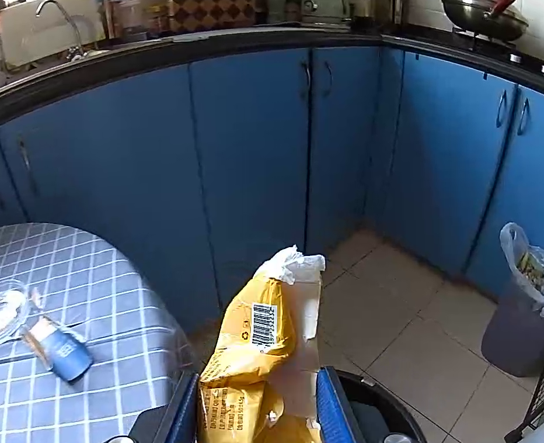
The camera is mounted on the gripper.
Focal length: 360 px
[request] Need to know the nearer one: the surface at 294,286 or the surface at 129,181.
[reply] the surface at 294,286
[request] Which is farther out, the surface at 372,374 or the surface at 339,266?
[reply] the surface at 339,266
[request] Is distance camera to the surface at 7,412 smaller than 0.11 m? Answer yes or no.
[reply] no
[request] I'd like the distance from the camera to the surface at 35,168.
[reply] ~0.512 m
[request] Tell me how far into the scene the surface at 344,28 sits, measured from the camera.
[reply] ~1.221 m
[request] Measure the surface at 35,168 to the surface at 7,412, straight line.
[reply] ~0.438 m
